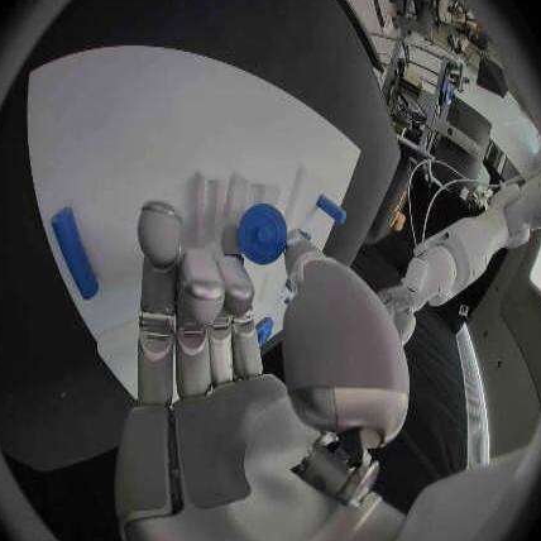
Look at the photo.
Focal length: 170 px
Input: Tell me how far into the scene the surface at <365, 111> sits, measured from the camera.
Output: Close to 20.4 centimeters.
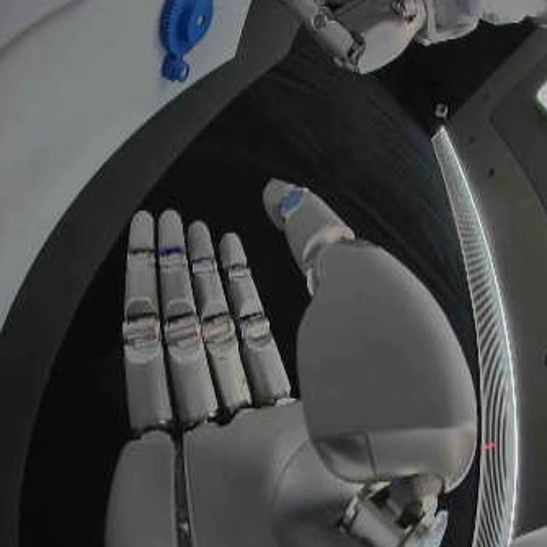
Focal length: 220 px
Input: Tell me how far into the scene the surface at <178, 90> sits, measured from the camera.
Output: Close to 20.0 centimeters.
